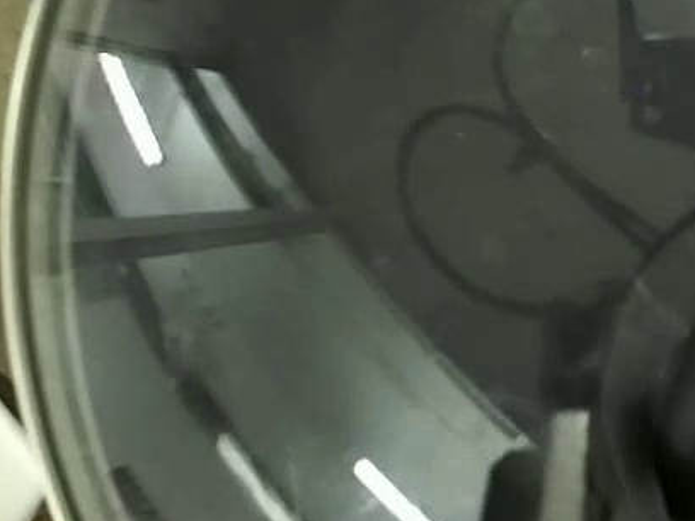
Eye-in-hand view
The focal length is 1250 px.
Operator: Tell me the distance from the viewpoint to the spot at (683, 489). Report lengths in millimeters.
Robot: 144
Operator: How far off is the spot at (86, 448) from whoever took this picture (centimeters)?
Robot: 20.0
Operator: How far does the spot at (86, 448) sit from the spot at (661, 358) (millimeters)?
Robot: 94
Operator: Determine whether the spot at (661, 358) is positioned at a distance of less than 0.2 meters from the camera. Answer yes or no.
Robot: yes
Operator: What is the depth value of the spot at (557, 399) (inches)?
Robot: 7.6
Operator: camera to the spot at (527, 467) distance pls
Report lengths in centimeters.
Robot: 14.4
